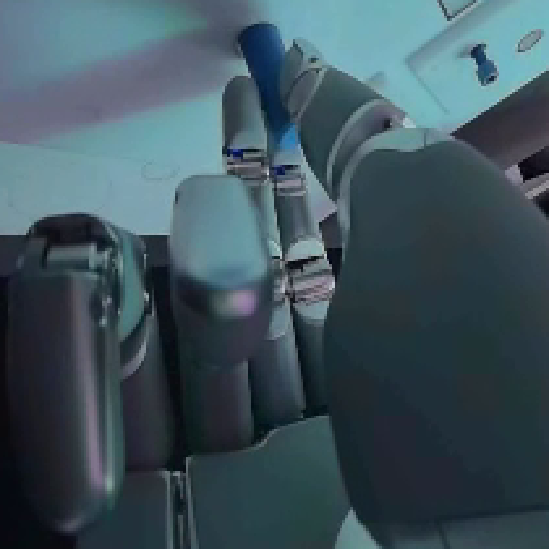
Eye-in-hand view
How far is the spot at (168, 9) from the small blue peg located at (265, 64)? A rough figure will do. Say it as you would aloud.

forty-one millimetres

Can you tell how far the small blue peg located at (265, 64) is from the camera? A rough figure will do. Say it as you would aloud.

one hundred twenty-seven millimetres

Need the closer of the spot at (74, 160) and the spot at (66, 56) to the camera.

the spot at (66, 56)

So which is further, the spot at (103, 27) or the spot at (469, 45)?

the spot at (469, 45)

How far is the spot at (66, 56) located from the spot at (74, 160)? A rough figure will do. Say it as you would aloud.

sixty-seven millimetres

